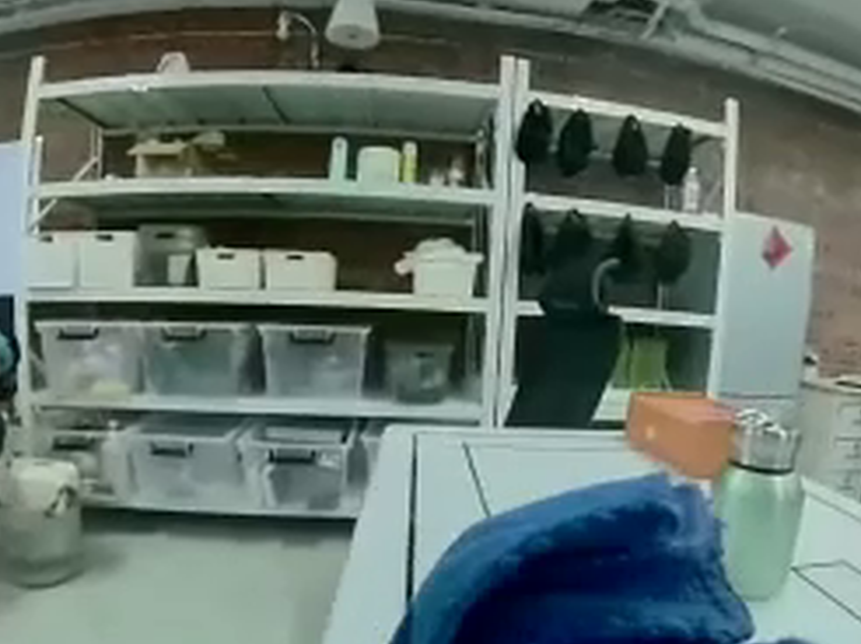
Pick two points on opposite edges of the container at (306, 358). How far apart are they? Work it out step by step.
True span ≈ 39.3 cm
Edge pixels: (267, 362), (365, 362)
Apparent span = 365 - 267 = 98 px
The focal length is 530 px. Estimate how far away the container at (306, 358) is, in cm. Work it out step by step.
Depth = focal length × true span / apparent span = 530 × 39.3 / 98 = 212.5 cm
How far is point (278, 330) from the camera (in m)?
1.965
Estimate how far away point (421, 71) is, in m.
2.512
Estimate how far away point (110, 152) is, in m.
2.275
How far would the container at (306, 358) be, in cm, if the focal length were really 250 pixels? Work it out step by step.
Depth = focal length × true span / apparent span = 250 × 39.3 / 98 = 100.3 cm
